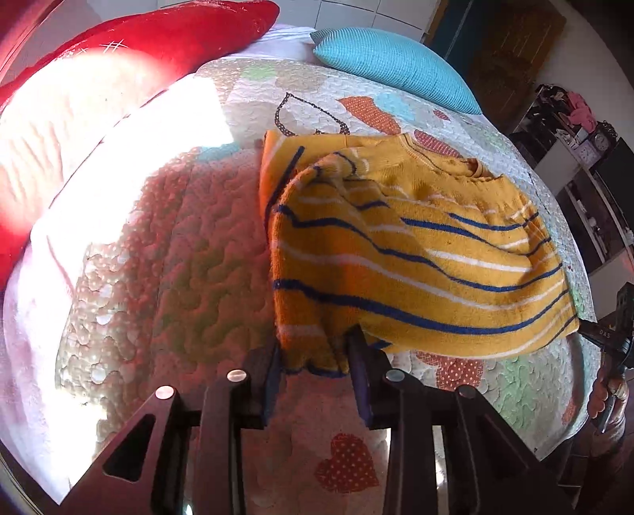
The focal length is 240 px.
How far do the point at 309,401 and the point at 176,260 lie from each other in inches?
5.47

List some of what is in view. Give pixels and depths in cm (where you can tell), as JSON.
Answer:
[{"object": "turquoise pillow", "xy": [396, 63], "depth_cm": 36.3}, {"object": "small yellow sweater", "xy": [416, 254], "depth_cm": 16.3}, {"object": "quilted bed cover", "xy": [178, 258], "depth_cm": 16.6}, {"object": "red pillow", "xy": [139, 44]}]

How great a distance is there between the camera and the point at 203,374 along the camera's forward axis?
0.135 meters

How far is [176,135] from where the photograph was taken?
233 millimetres

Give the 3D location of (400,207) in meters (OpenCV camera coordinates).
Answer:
(0.069, -0.046, 0.185)

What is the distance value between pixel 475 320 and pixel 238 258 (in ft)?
0.608

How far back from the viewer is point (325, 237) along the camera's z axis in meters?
0.147

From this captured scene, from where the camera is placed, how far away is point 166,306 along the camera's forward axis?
0.149 m

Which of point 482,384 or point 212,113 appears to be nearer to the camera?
point 482,384

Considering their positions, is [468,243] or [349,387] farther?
[468,243]

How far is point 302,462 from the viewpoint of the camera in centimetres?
11.6

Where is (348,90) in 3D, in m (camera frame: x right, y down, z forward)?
(0.061, -0.314, 0.353)

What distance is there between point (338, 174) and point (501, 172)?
0.419 m

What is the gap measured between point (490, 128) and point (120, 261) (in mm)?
882

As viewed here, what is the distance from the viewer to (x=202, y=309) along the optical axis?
15.5 centimetres

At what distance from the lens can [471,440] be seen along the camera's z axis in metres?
0.044

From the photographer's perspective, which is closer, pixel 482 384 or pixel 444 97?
pixel 482 384

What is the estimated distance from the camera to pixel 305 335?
0.379 ft
